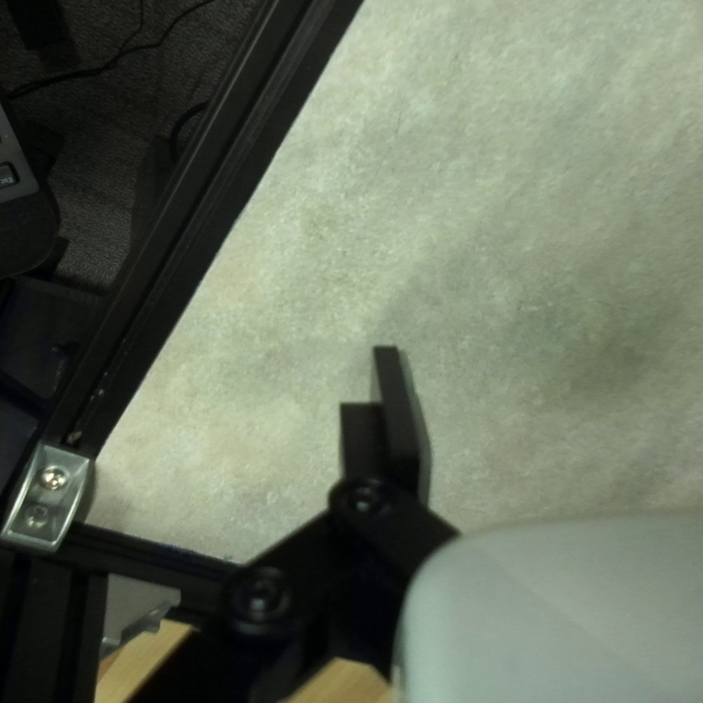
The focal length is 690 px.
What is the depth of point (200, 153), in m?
0.194
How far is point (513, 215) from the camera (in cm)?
22.1
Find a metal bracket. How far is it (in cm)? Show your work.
Pixel: (44, 501)
Endpoints: (27, 547), (65, 450)
Span in pixels = sqrt((65 - 27)^2 + (547 - 450)^2) = 104 px
Real span ≈ 3.4 cm
Distance = focal length * real span / span in pixels = 690 * 3.4 / 104 = 22.6 cm
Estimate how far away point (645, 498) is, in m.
0.312
